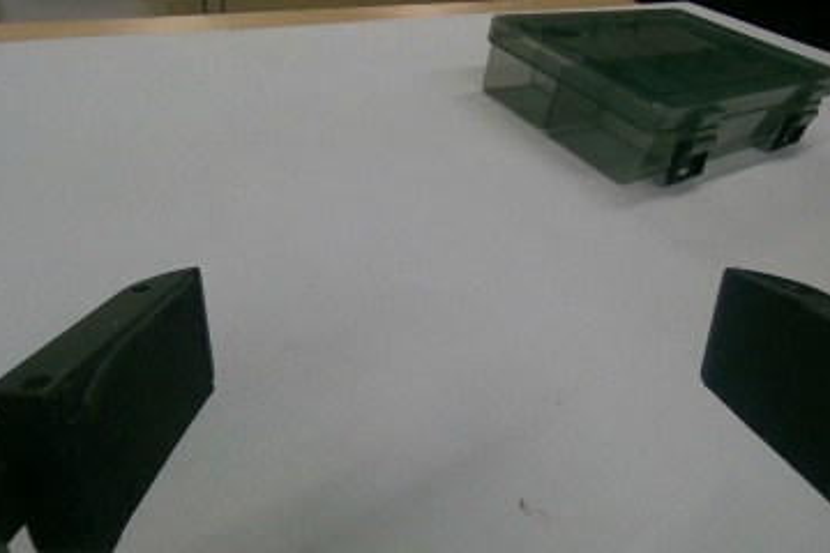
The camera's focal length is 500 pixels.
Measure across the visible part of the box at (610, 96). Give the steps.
True size ≈ 20.1 cm
Endpoints: (494, 96), (821, 96)
Size in the image = 821 - 494 = 327 px
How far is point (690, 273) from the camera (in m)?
0.22
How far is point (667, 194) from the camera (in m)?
0.27
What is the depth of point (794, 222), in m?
0.27
